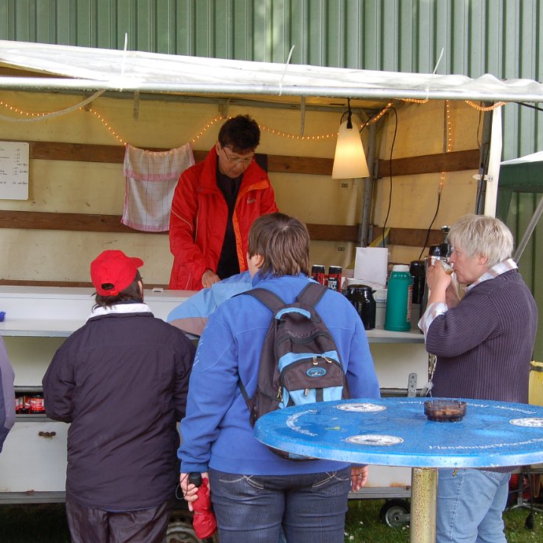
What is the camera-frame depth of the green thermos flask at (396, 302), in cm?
430.5
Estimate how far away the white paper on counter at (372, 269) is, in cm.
486.3
